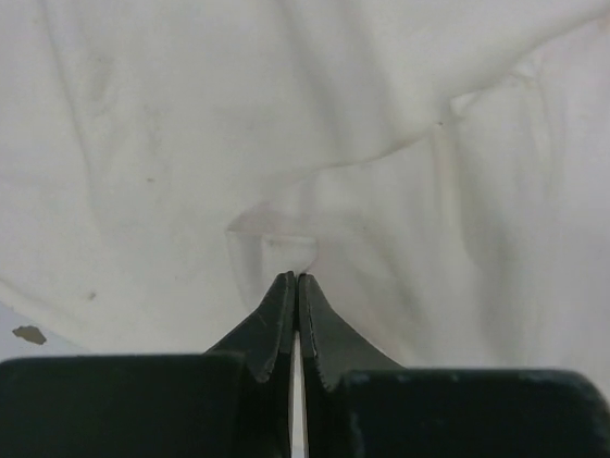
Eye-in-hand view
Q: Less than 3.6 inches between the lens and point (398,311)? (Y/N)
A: N.
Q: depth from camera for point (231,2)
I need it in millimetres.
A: 174 millimetres.
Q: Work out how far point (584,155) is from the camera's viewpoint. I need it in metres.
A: 0.175 metres.
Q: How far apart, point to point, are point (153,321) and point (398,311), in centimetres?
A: 12.4 centimetres.
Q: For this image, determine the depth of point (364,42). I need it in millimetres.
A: 173 millimetres.
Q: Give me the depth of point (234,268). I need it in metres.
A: 0.207 metres.
